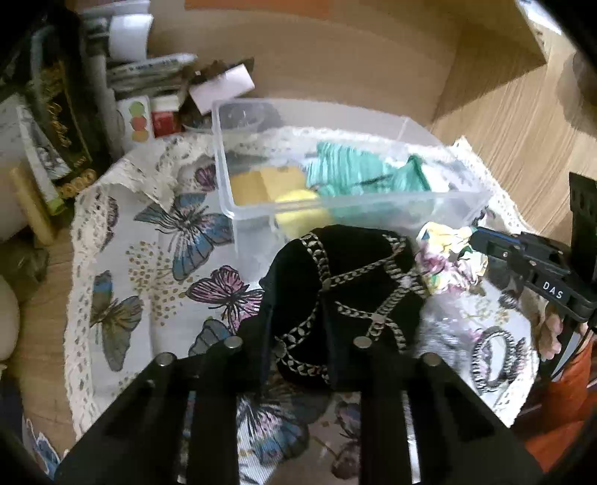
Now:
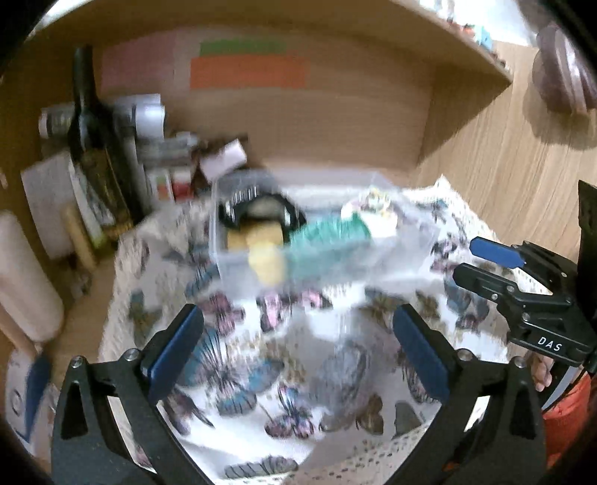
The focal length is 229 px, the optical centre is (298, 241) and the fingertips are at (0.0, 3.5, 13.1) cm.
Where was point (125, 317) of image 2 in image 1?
[86, 314]
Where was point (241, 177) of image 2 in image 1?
[250, 102]
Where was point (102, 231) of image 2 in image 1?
[57, 190]
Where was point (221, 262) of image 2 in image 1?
[234, 215]
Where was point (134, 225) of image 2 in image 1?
[97, 177]
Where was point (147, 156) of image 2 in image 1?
[122, 77]
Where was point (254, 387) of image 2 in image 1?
[303, 414]
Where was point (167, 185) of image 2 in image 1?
[146, 116]
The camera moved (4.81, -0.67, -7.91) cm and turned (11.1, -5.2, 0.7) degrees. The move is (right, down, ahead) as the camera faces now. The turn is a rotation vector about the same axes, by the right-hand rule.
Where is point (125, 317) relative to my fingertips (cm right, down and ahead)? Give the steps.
Match in image 1: (86, 314)
Lens distortion: noticeable, but triangulation still works here
With the camera's turn undone = (86, 314) rotated by (-11.1, 5.2, -0.7) degrees = (108, 361)
Disparity in y = 361 - 317 = 44 px
Pixels from centre = 361 - 241 = 120 px
Depth = (focal length * move down - pixels from centre * move ahead) / disparity = (229 * (-0.67) - 120 * (-7.91)) / 44 = (-153.43 - (-949.2)) / 44 = 795.77 / 44 = 18.1 cm
Right of the camera: about -18.3 cm
Down from the camera: about 8.0 cm
From the fingertips = (right, down, depth) - fingertips = (-18.3, 8.0, 18.1) - (0.0, 3.5, 13.1) = (-18.3, 4.5, 5.0) cm
If I closed now, would that point be between the fingertips? no
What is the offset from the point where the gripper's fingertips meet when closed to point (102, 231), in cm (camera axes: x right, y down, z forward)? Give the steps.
Match in image 1: (57, 190)
Lens distortion: too large to triangulate
Depth by eye: about 21.3 cm
Right of the camera: about -25.1 cm
Down from the camera: about -1.3 cm
From the fingertips = (right, down, depth) - fingertips = (-25.1, -1.3, 21.3) - (0.0, 3.5, 13.1) = (-25.1, -4.8, 8.2) cm
If I closed now, would that point be between the fingertips? no
